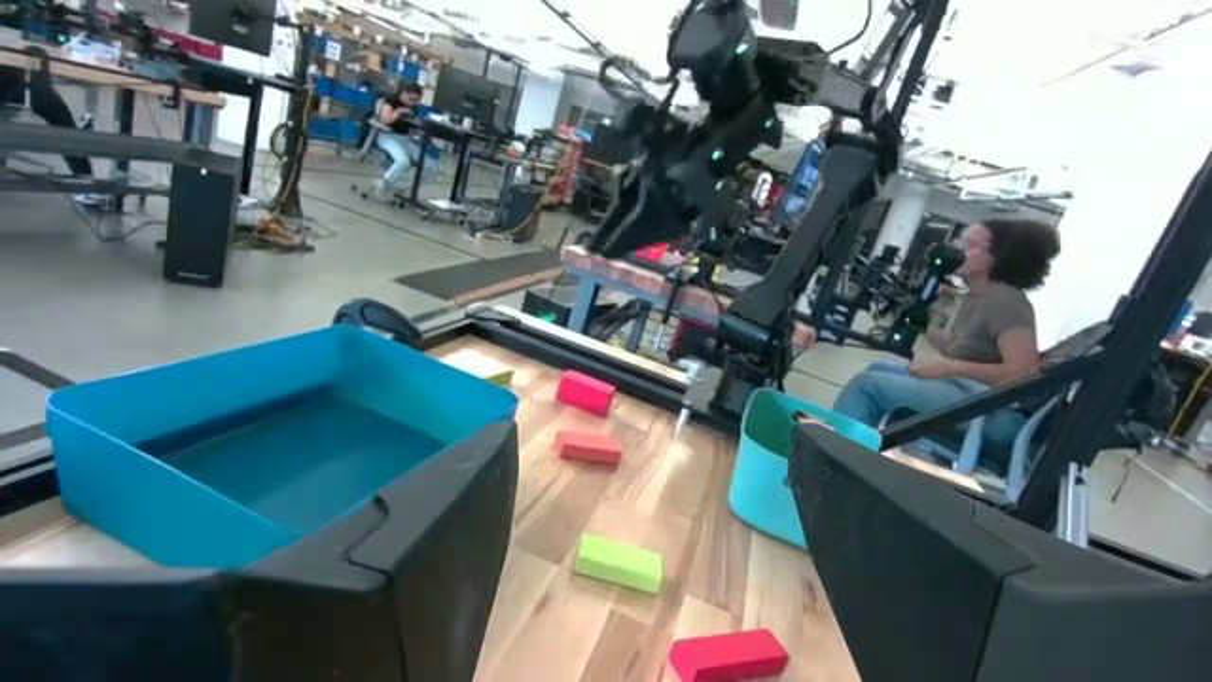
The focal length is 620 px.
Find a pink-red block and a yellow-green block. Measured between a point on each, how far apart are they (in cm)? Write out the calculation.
Pink-red block: at (582, 391), depth ~ 70.4 cm
Yellow-green block: at (616, 561), depth ~ 43.1 cm
Gap across the image ~ 10.7 cm
Depth gap = 70.4 - 43.1 = 27.3 cm
Total distance = sqrt(gap across the image**2 + depth gap**2) = sqrt(10.7**2 + 27.3**2) = 29.3 cm
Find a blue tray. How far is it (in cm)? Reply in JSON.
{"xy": [230, 446], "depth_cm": 44.3}
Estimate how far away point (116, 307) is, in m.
2.552
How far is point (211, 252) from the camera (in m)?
3.108
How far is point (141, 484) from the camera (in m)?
0.311
